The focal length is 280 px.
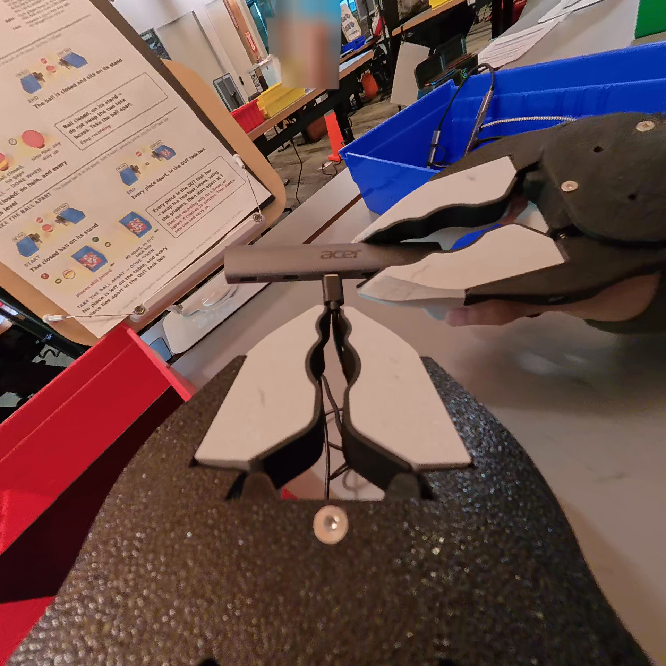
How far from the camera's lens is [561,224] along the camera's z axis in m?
0.12

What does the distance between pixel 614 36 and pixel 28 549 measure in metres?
1.08

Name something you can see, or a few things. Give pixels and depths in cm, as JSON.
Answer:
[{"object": "grey USB hub", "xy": [288, 261], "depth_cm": 14.5}, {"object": "red bin", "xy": [90, 378], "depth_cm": 32.4}, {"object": "blue bin", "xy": [540, 108], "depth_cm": 34.3}, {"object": "grey table", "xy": [540, 432], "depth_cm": 18.3}, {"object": "stand", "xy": [108, 180], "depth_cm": 33.2}]

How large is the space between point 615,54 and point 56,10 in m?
0.60

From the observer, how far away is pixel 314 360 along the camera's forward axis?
0.10m

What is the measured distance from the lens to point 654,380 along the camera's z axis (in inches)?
6.94

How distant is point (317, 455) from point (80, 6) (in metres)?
0.57

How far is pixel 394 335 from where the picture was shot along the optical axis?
104 mm

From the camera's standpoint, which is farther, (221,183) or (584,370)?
(221,183)

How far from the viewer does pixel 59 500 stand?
0.719 feet

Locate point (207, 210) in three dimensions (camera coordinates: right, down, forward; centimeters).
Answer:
(-16.7, -16.3, 37.1)

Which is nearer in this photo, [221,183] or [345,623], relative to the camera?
[345,623]

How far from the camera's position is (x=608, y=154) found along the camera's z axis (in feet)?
0.41

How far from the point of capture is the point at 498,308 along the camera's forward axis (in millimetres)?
147

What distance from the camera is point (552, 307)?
0.477ft

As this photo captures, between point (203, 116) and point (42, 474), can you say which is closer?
point (42, 474)

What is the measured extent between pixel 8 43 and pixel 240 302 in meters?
0.37

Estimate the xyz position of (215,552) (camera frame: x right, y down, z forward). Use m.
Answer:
(-0.019, 0.036, 0.046)
